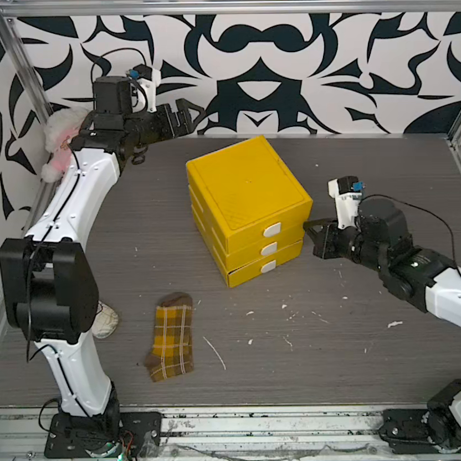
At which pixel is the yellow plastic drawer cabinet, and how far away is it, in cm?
(250, 213), 80.1 cm
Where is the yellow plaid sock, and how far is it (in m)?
(172, 355), 0.832 m
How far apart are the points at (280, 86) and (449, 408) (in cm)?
81.6
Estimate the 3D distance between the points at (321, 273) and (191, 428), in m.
0.413
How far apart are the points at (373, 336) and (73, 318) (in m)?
0.633
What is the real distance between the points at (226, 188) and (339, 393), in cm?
45.0
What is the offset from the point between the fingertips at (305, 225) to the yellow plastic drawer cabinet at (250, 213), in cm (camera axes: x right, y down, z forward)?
-10.8, -2.6, -2.8
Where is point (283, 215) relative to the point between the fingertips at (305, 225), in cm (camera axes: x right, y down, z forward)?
-4.5, -2.3, -3.0
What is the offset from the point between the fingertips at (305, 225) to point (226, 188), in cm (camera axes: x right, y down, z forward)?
-15.6, -7.4, 0.8
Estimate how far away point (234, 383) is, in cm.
81.9
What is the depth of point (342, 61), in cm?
109.1
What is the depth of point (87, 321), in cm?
52.9
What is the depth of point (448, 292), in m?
0.555
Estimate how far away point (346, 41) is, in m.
1.048
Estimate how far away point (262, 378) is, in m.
0.824
